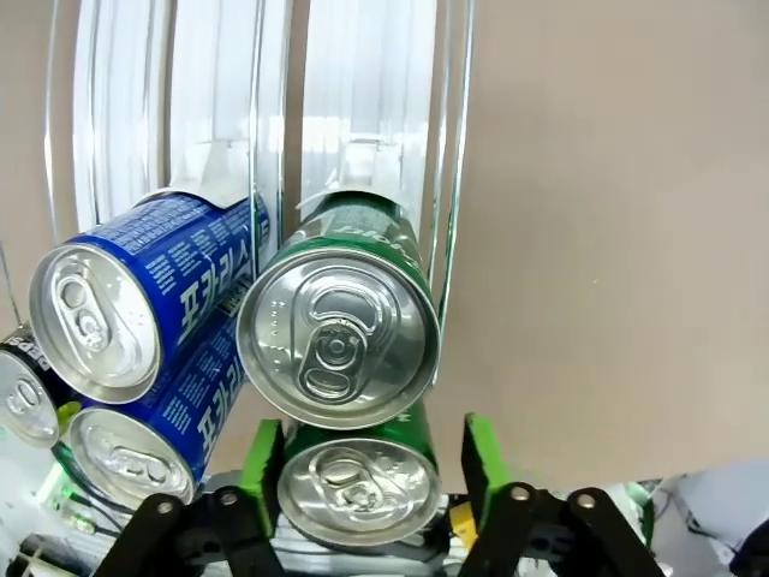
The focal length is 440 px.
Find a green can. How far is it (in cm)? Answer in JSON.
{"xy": [338, 321], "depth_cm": 10.5}
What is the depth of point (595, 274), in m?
0.25
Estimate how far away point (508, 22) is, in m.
0.20
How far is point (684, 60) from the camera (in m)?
0.20
